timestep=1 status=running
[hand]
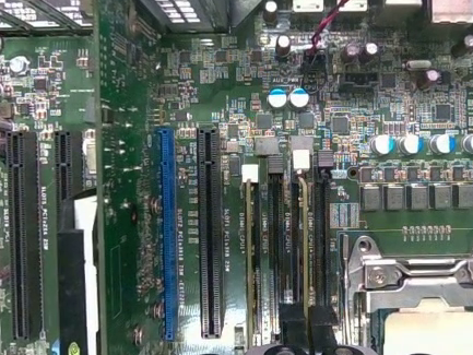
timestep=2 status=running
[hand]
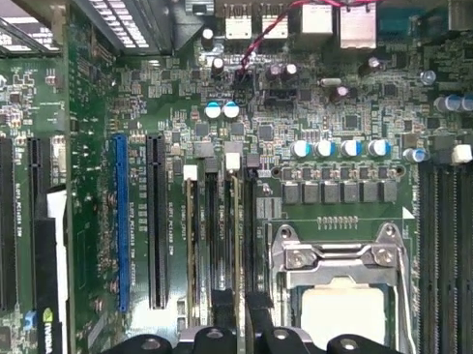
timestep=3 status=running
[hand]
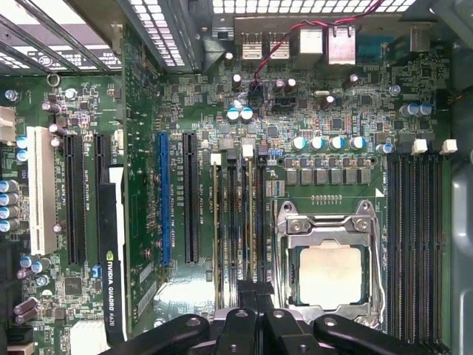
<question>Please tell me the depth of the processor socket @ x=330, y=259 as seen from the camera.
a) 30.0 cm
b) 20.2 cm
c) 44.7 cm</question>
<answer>b) 20.2 cm</answer>
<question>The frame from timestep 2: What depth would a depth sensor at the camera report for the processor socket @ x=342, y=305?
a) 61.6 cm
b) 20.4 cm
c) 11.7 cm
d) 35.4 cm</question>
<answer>b) 20.4 cm</answer>
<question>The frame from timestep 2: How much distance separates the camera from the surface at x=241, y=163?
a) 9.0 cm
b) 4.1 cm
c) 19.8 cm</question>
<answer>c) 19.8 cm</answer>
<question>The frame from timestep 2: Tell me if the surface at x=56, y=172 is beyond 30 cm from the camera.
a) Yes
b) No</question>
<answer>b) No</answer>
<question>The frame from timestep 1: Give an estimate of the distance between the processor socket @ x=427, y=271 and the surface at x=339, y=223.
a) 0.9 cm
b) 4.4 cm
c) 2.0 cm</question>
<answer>b) 4.4 cm</answer>
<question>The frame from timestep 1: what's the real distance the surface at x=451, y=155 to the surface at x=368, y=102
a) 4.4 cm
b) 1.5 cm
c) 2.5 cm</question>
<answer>a) 4.4 cm</answer>
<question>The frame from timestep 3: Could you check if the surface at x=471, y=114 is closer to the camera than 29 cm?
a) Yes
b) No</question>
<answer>a) Yes</answer>
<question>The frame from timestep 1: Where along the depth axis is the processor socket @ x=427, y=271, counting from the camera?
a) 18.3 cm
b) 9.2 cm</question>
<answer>a) 18.3 cm</answer>
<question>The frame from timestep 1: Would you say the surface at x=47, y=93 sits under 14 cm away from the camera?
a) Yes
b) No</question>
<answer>b) No</answer>
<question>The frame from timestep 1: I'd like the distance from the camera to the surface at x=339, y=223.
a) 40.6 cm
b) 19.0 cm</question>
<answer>b) 19.0 cm</answer>
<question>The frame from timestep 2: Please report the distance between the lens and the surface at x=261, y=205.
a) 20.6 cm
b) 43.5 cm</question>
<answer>a) 20.6 cm</answer>
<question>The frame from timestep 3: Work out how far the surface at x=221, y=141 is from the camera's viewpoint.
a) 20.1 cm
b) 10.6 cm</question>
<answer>a) 20.1 cm</answer>
